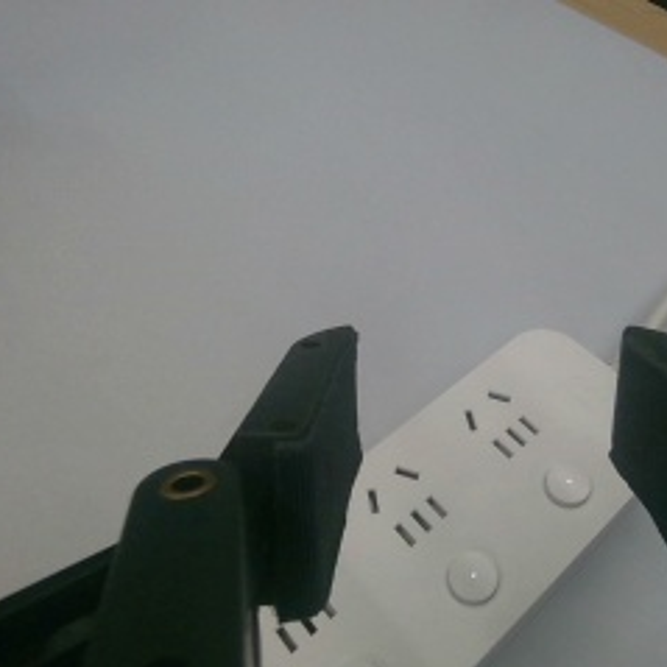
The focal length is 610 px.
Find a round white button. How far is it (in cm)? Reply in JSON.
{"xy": [473, 570], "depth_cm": 17.3}
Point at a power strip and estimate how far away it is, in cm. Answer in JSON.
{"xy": [489, 495], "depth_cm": 18.7}
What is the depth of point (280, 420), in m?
0.08
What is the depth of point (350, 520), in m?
0.18
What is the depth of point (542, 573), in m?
0.17
